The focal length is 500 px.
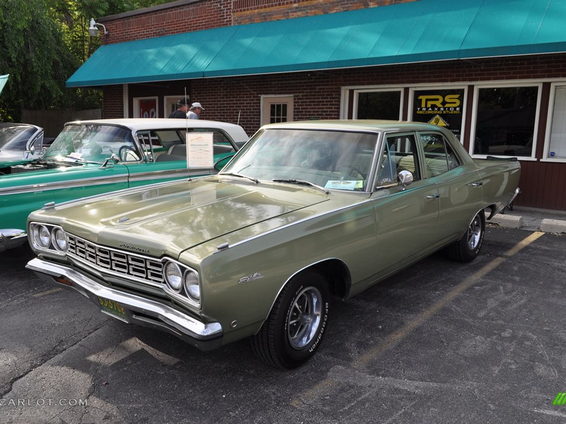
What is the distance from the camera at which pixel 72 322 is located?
435 cm

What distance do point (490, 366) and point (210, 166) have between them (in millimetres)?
3653

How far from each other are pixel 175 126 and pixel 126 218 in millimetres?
3806

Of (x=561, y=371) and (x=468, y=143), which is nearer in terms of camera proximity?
(x=561, y=371)

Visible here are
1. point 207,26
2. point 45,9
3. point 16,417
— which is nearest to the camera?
point 16,417

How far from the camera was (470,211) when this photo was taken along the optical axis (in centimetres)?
554

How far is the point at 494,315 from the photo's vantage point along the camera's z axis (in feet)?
14.9

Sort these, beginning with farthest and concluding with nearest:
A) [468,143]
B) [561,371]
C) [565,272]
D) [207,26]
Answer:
[207,26] > [468,143] > [565,272] > [561,371]

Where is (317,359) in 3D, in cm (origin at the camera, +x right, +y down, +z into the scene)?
(25, 108, 370)

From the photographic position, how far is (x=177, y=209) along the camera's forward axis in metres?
3.70

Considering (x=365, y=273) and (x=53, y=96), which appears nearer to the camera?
(x=365, y=273)

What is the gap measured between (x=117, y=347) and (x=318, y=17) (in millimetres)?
9280

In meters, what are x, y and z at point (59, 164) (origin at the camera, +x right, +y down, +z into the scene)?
(-2.80, -0.59, 6.35)

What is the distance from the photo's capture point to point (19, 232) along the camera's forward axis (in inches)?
204

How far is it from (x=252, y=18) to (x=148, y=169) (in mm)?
7675

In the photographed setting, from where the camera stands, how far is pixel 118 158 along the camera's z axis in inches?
248

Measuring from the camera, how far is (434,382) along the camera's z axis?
3391mm

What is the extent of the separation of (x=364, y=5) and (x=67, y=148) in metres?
7.04

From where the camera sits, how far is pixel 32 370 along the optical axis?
140 inches

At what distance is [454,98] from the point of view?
993 cm

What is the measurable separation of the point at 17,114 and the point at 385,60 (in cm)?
1565

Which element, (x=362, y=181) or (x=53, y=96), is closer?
(x=362, y=181)

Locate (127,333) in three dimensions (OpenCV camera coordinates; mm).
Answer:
(-1267, 995, 4124)
